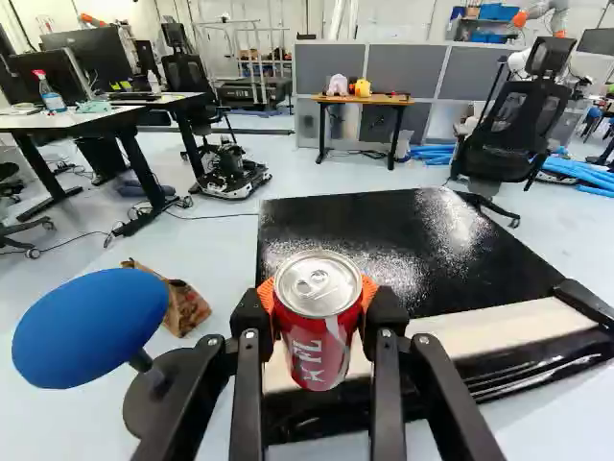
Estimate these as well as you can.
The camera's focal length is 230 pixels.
Prompt: Locate the brown paper bag with one point. If it isn't there, say 'n/a'.
Response: (181, 305)

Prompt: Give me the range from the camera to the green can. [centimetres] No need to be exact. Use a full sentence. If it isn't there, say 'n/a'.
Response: n/a

Prompt: Quick one: depth of the red drink can? [centimetres] No need to be exact. Use a full sentence. If it isn't there, say 'n/a'.
Response: Along the camera's viewing axis, the red drink can is 14 cm out.

Prompt: Depth check: which is nearer the camera, point (413, 242) or point (421, 89)? Use a full sentence.
Response: Of point (413, 242) and point (421, 89), the lower depth value goes to point (413, 242).

Prompt: Tell me the distance between point (110, 93) and point (455, 393). [centimetres] No need to be exact. Use a full sentence.
Response: As the crow flies, point (110, 93) to point (455, 393) is 244 cm.

